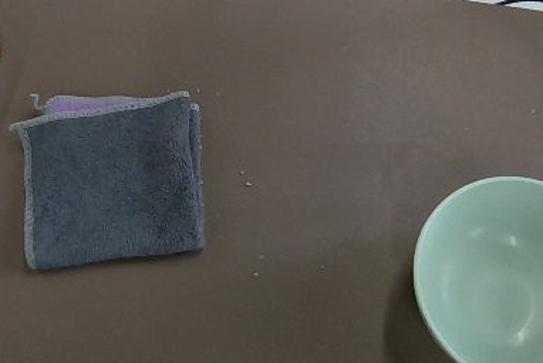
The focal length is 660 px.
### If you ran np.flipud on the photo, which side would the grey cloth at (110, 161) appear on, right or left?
left

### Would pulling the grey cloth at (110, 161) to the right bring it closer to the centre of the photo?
yes

